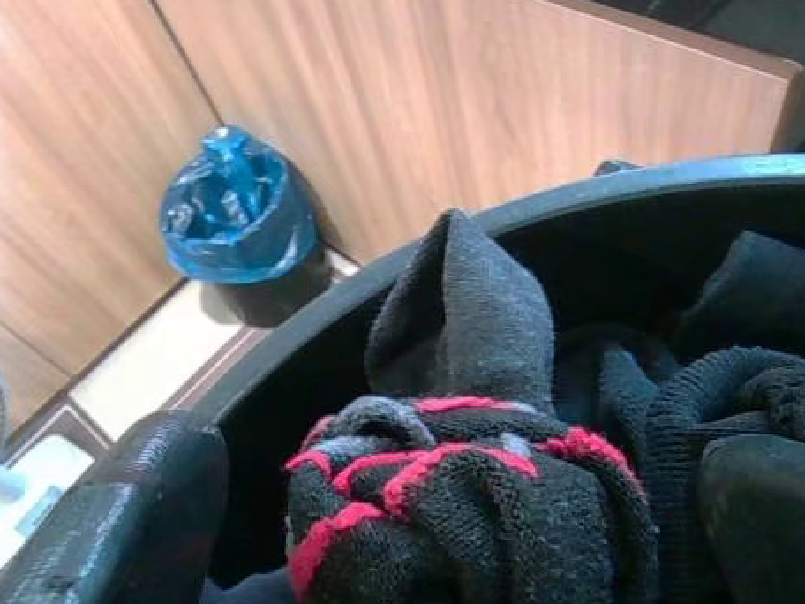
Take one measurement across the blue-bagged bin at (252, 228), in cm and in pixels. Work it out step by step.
Actual size ~ 21.5 cm
Endpoints: (210, 282), (294, 175)
Size in pixels = sqrt((294 - 210)**2 + (282 - 175)**2) = 136 px
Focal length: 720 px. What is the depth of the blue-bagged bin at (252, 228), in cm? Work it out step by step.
Depth = focal length * actual size / size in pixels = 720 * 21.5 / 136 = 113.8 cm
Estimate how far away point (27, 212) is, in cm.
105.0
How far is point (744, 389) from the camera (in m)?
0.132
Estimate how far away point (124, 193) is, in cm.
114.3
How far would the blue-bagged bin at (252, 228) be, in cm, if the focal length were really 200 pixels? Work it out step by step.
Depth = focal length * actual size / size in pixels = 200 * 21.5 / 136 = 31.6 cm
